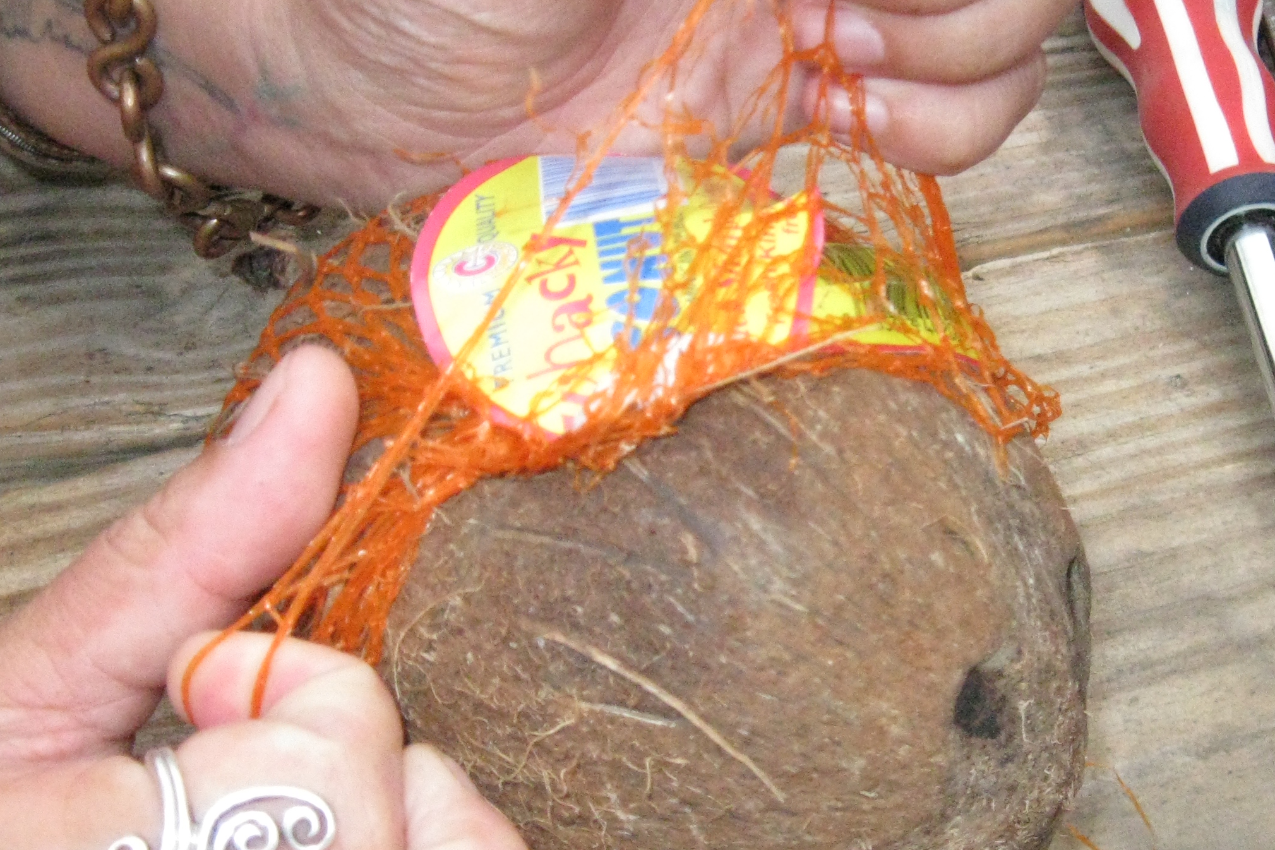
> Give me the range from the camera to the coconut. Answer in inches. Answer in a sentence.
In this image, the depth of the coconut is roughly 15.2 inches.
> Depth to the screwdriver, please. Answer in inches. Answer in a sentence.
The screwdriver is at a depth of 19.6 inches.
